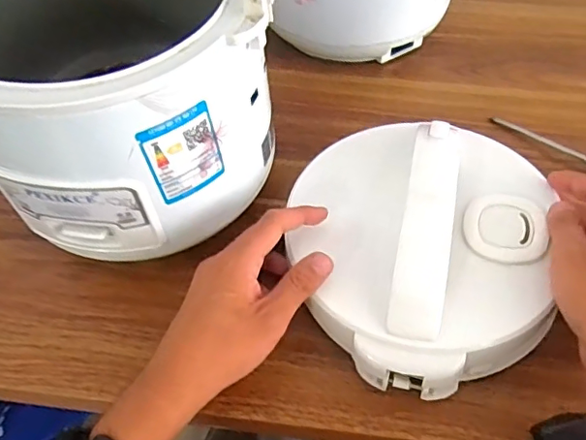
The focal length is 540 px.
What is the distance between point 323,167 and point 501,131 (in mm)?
185

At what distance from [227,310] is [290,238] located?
0.08 meters

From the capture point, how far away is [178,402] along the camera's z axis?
303mm

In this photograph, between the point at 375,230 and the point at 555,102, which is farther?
the point at 555,102

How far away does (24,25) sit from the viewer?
38.3cm

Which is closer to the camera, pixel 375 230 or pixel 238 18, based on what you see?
pixel 238 18

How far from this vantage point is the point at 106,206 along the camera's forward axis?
0.33 m

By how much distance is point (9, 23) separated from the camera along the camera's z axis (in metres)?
0.37

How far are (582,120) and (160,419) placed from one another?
44.4 cm

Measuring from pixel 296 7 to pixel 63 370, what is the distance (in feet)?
1.09

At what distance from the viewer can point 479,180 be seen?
1.298 feet

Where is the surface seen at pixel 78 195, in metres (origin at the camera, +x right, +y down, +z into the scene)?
(-0.126, -0.015, 0.328)

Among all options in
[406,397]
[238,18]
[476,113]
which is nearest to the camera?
[238,18]

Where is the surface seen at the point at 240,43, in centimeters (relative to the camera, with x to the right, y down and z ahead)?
(-3.1, -10.4, 32.0)

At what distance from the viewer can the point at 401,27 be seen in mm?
497

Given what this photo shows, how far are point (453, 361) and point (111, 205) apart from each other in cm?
22.9

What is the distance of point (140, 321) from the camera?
0.41m

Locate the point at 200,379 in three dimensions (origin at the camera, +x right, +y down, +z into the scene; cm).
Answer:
(-5.2, 9.1, 31.0)

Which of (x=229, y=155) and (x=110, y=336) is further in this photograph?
(x=110, y=336)

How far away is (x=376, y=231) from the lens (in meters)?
0.38

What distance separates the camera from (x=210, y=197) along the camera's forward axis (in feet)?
1.22

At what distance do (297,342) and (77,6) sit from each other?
0.30m

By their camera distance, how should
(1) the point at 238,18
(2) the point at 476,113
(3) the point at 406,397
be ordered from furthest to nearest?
(2) the point at 476,113 > (3) the point at 406,397 > (1) the point at 238,18
